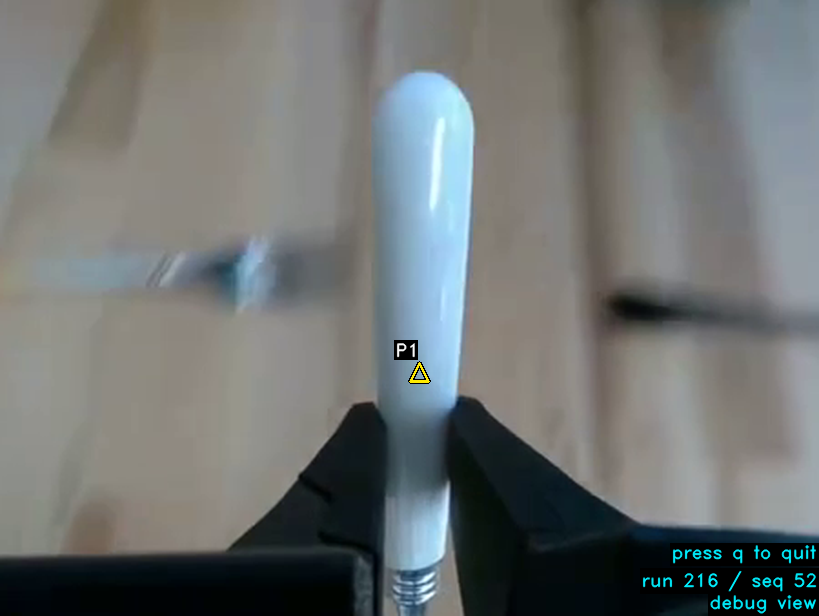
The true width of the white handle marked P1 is 0.013 m.
